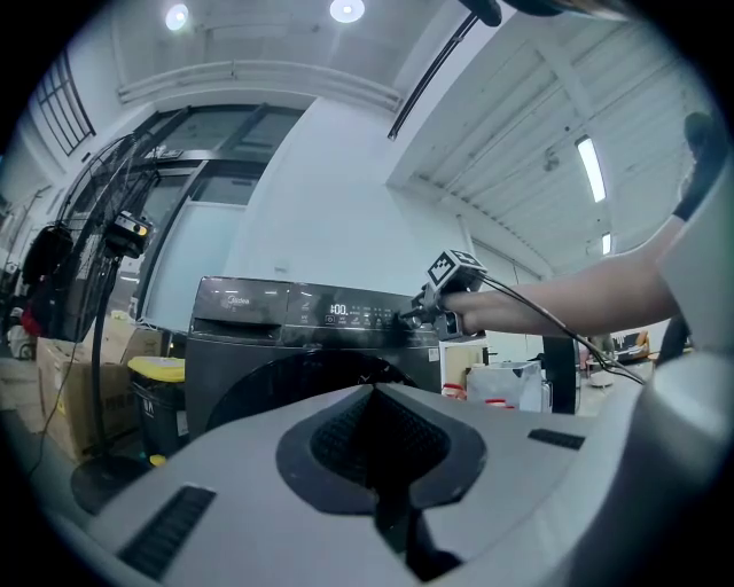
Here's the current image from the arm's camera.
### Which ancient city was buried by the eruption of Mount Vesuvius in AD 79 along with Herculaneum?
Pompeii was buried by that eruption.

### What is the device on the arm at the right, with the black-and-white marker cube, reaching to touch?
The appliance's control panel

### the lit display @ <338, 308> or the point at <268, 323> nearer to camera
the point at <268, 323>

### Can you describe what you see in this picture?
A fisheye view of a bright indoor space shows a dark Midea washing machine with an arm reaching to its control panel, and cardboard boxes and a bin off to the left.

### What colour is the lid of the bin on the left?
The bin's lid is yellow.

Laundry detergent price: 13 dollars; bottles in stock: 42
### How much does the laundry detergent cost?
The laundry detergent costs 13 dollars.

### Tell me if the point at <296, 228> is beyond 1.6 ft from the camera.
yep

